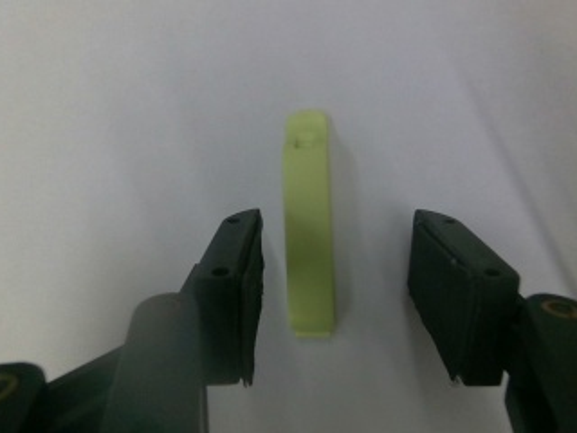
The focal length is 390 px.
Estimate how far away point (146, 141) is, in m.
0.132
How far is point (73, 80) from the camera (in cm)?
13.7
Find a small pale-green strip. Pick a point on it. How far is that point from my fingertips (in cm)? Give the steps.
Where the fingertips would meet: pixel (333, 238), depth ≈ 11.2 cm
Small pale-green strip: pixel (309, 224), depth ≈ 11.1 cm
Ahead = object depth - fingertip depth = 11.1 - 11.2 = -0.1 cm
Right of the fingertips ≈ -0.7 cm
Down from the fingertips ≈ -0.4 cm
Straight-line distance = sqrt(ahead^2 + right^2 + down^2) = sqrt((-0.1)^2 + (-0.7)^2 + (-0.4)^2) = 0.8 cm
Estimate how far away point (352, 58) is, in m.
0.123
